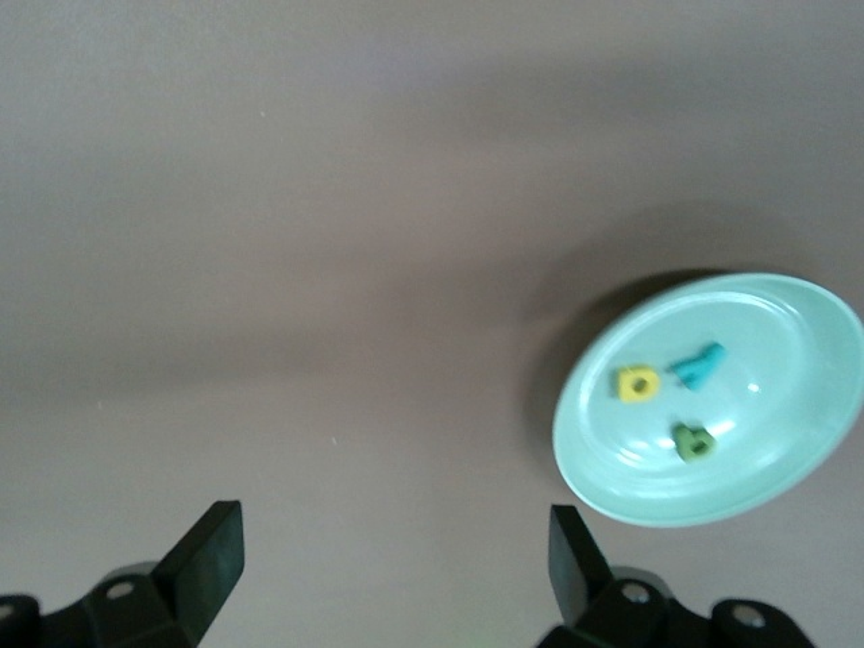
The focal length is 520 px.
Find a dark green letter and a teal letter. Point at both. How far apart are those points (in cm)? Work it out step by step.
Dark green letter: at (694, 442), depth ≈ 36.2 cm
Teal letter: at (699, 365), depth ≈ 32.4 cm
Gap in the image plane ≈ 5.9 cm
Depth gap = 36.2 - 32.4 = 3.8 cm
Total distance = √(gap in the image plane² + depth gap²) = √(5.9² + 3.8²) = 7.0 cm
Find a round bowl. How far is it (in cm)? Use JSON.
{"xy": [635, 385], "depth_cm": 33.4}
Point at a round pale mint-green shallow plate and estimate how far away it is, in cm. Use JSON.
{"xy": [797, 467], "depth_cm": 35.6}
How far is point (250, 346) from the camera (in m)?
0.311
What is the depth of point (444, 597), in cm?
43.9
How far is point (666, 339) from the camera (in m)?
0.319
